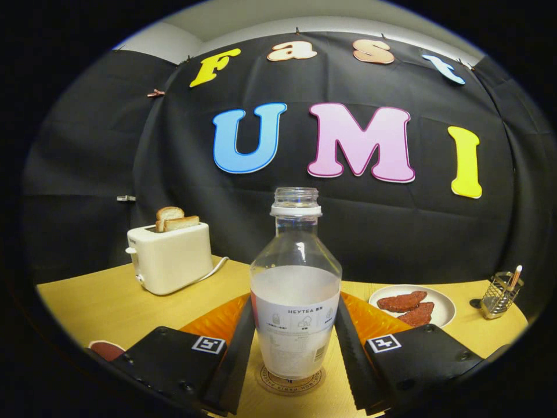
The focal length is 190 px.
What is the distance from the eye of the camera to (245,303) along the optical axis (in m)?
0.118

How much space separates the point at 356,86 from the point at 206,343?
0.787m

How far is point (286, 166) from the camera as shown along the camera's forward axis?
1.986ft

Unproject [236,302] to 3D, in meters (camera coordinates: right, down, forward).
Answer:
(-0.032, 0.077, 0.121)

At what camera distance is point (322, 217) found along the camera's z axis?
1.885ft

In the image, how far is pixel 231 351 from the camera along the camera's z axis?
6.2 centimetres

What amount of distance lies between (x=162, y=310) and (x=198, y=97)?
3.291 feet

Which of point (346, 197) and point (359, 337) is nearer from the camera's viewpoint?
point (359, 337)

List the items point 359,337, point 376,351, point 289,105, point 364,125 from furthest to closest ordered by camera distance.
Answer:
point 289,105 > point 364,125 > point 359,337 > point 376,351

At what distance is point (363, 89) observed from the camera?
49.4 cm

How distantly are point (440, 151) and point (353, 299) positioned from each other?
0.633 metres

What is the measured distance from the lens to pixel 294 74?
0.574m

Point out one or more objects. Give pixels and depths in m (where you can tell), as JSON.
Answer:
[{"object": "cream toaster", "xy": [170, 257], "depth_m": 0.362}, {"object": "bottle", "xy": [296, 290], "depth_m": 0.095}, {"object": "round cork-toned coaster", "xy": [290, 382]}, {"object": "metal mesh holder", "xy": [499, 295]}, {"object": "pale cord", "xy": [212, 271]}, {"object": "orange ribbed mat", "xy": [217, 318], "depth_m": 0.096}]

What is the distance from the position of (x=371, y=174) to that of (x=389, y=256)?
30.3cm

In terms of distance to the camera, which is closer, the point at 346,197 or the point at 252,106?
the point at 346,197

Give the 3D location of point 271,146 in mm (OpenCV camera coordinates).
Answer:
(-28, -247, 619)

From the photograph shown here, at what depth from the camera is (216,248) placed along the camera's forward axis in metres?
0.728

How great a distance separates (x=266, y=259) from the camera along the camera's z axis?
110 mm
